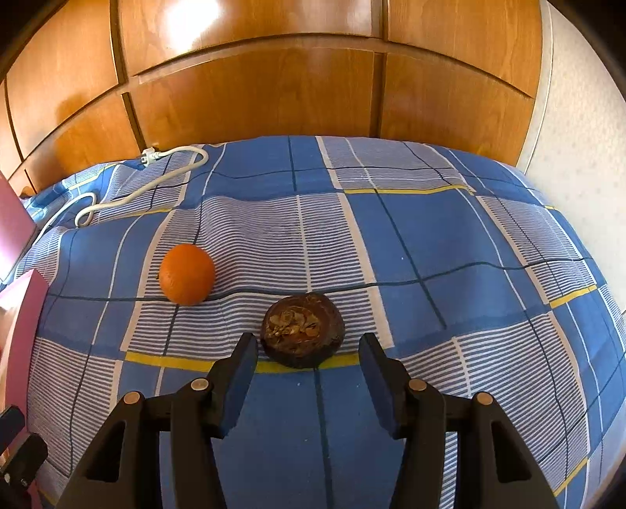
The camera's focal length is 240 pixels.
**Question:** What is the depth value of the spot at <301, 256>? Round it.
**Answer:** 17 cm.

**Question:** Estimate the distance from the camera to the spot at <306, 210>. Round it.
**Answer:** 20 cm.

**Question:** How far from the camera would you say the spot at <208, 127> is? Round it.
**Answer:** 30 cm.

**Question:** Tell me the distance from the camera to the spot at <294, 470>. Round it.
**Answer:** 9 cm.

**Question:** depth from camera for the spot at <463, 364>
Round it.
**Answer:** 11 cm.

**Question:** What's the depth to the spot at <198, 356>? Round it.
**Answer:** 12 cm.

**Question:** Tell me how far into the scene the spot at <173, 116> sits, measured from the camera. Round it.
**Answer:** 27 cm.

